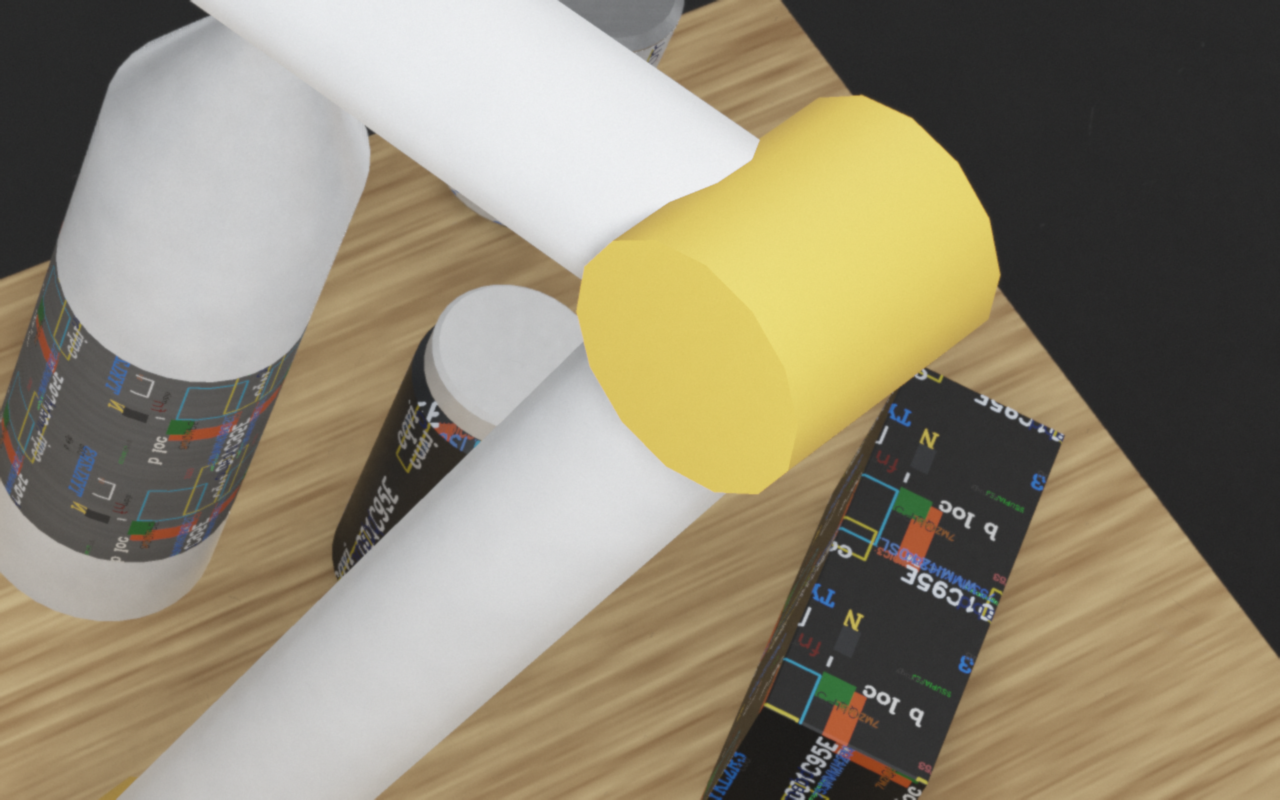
[INFO] the box near <890, 602> camera range: 176cm
[INFO] camera proximity the bottle near <169, 320> vs pixel <351, 588>: Pixel <351, 588>
[INFO] camera depth of pixel <511, 52>: 114cm
[INFO] distance from camera to pixel <879, 589>: 176cm
[INFO] pixel <704, 449> camera depth: 112cm
[INFO] pixel <238, 527> camera range: 181cm
[INFO] camera range to pixel <921, 506>: 178cm
